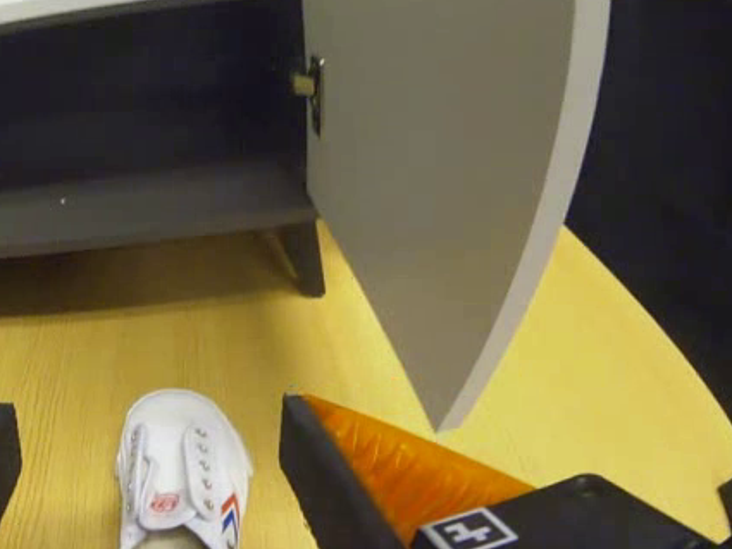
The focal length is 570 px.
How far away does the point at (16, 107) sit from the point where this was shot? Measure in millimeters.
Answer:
532mm
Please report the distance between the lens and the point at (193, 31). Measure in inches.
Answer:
22.0in
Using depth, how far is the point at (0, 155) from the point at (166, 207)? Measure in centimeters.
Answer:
22.7cm
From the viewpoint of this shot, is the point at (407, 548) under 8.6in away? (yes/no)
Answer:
yes
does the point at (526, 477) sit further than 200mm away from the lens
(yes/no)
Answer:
yes
